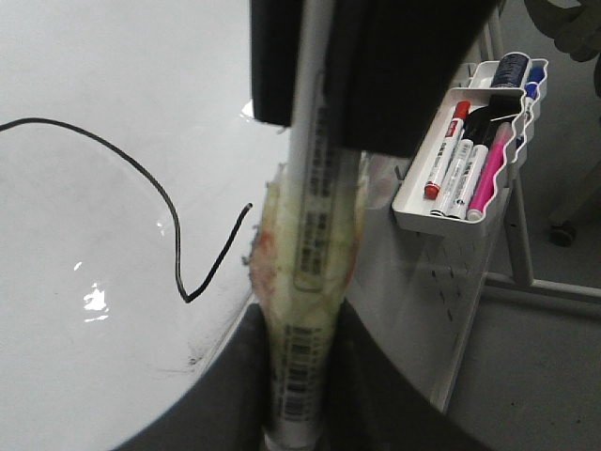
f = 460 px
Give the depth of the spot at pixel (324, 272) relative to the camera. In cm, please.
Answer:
The camera is 9.1 centimeters from the spot at pixel (324, 272).
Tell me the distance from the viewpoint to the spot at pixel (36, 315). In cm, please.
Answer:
Its depth is about 20.1 centimeters.
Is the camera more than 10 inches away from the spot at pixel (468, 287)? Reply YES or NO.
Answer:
YES.
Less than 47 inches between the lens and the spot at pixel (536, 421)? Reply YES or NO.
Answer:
YES.
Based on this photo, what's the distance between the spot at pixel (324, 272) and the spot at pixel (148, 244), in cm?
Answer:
My estimate is 16.2 centimeters.
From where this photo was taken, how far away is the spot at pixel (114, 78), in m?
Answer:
Its depth is about 0.246 meters.
